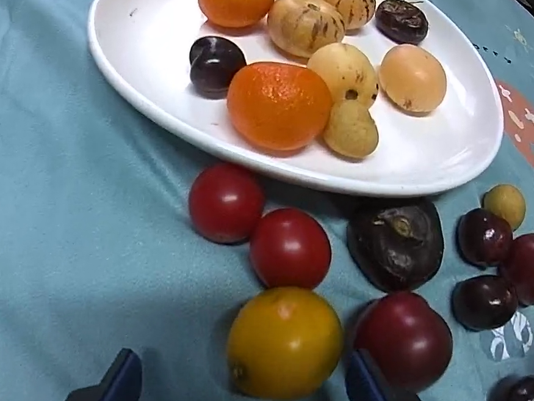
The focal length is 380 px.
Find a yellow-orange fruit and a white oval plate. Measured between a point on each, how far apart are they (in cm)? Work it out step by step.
Yellow-orange fruit: pixel (284, 342), depth ≈ 10.9 cm
White oval plate: pixel (144, 46), depth ≈ 18.3 cm
Difference across the image ≈ 15.9 cm
Depth difference = 18.3 − 10.9 = 7.4 cm
Total distance = √(difference across the image² + depth difference²) = √(15.9² + 7.4²) = 17.5 cm
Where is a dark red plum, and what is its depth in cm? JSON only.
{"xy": [404, 338], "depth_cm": 11.8}
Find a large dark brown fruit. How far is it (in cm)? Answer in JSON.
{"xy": [395, 244], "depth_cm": 14.6}
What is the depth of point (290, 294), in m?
0.120
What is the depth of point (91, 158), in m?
0.157
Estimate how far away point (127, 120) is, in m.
0.166
